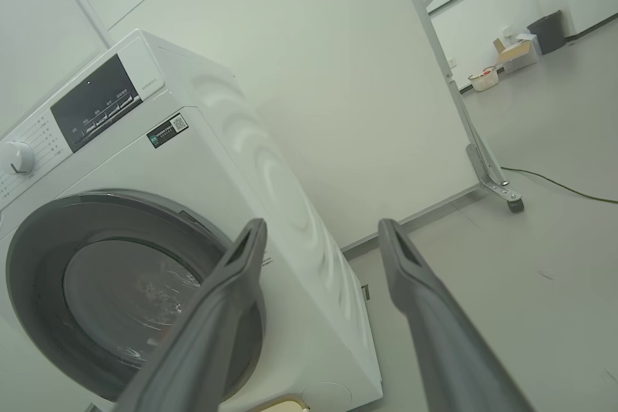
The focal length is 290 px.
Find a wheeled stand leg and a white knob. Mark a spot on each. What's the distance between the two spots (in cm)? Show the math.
Wheeled stand leg: at (497, 188), depth: about 91.2 cm
White knob: at (15, 159), depth: about 39.5 cm
Gap across the image: about 102.8 cm
Depth gap = 91.2 - 39.5 = 51.7 cm
Total distance = sqrt(gap across the image^2 + depth gap^2) = sqrt(102.8^2 + 51.7^2) = 115.1 cm
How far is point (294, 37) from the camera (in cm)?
84.5
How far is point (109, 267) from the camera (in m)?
0.524
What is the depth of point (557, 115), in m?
1.224
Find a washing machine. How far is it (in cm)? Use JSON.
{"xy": [95, 215], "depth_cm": 42.0}
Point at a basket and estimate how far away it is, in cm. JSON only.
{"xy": [484, 80], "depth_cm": 229.1}
